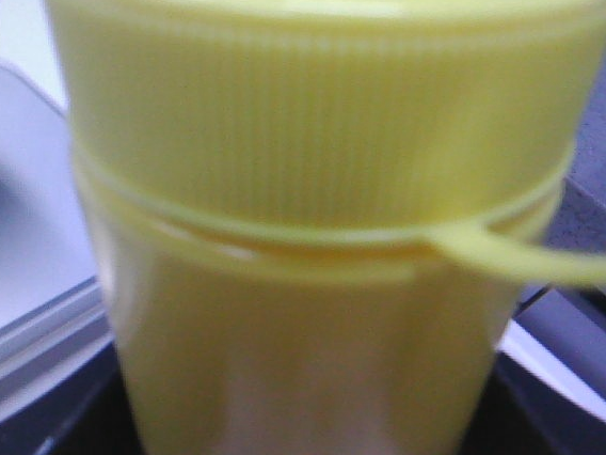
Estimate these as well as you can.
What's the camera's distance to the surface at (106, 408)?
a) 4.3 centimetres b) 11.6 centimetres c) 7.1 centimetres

c) 7.1 centimetres

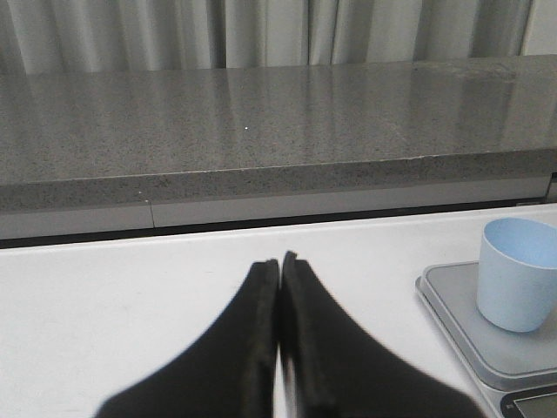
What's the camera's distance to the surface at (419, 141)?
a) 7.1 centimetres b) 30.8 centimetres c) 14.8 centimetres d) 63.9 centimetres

d) 63.9 centimetres

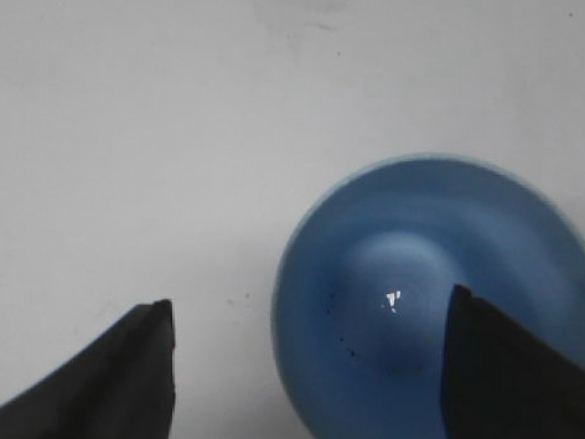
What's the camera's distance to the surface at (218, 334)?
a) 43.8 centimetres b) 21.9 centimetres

b) 21.9 centimetres

